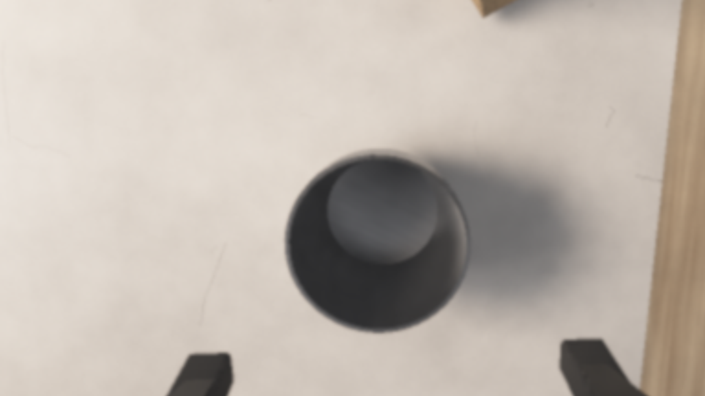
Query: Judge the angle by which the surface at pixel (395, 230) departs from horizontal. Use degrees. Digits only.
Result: 0
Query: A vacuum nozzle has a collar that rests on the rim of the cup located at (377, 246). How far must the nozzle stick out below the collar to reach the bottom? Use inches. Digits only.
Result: 2
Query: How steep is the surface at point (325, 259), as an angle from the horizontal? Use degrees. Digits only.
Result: 76
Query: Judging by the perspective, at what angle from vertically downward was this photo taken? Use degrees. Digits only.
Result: 15
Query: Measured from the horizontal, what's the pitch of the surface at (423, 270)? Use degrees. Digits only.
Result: 75
